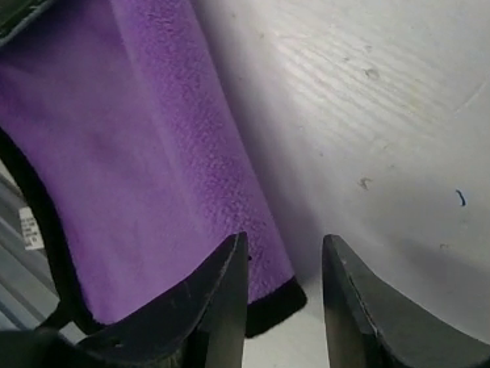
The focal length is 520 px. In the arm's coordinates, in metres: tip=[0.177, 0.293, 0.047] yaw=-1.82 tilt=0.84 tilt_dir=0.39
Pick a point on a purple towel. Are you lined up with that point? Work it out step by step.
Purple towel: pixel (104, 91)
Going straight down, the gripper lands at: (343, 215)
Error right in the picture ~ -0.099 m
Error up in the picture ~ 0.040 m
Picture right, in the arm's axes = (cos(yaw), sin(yaw)) = (cos(-1.82), sin(-1.82)) = (-0.247, -0.969)
Picture up, in the arm's axes = (-sin(yaw), cos(yaw)) = (0.969, -0.247)
Move = error right * picture right + error up * picture up = -0.099 * (-0.247, -0.969) + 0.040 * (0.969, -0.247) = (0.063, 0.086) m
Target = tip + move = (0.177, 0.293) + (0.063, 0.086) = (0.240, 0.379) m
Length of the move = sqrt(0.063**2 + 0.086**2) = 0.107 m
Lined up (within 0.02 m)? 0.107 >= 0.02, so no
